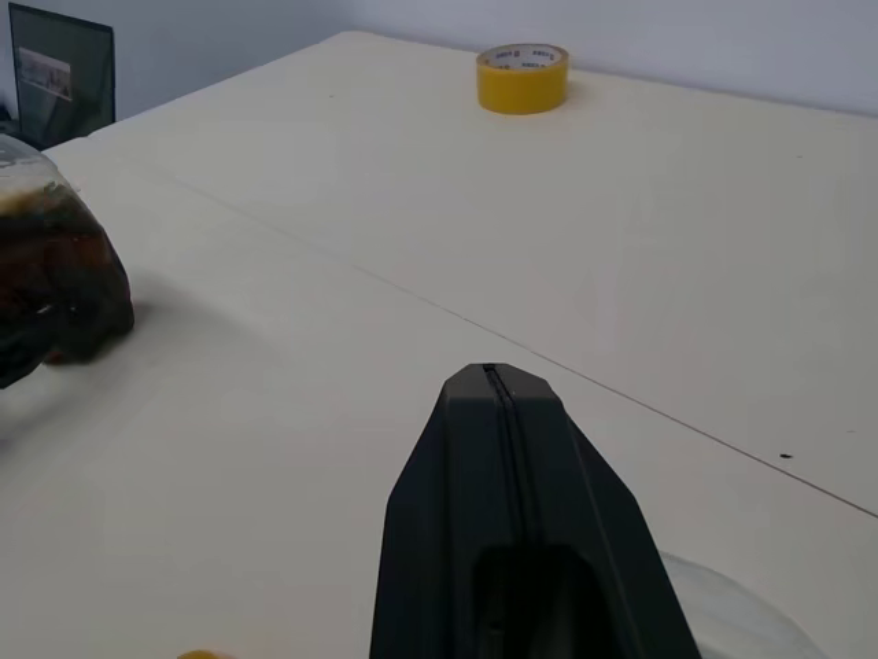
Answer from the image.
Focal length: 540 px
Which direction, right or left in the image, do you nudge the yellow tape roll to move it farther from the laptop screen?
right
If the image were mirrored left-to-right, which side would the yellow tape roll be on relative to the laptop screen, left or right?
left
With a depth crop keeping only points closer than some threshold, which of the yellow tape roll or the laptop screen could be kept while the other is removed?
the yellow tape roll
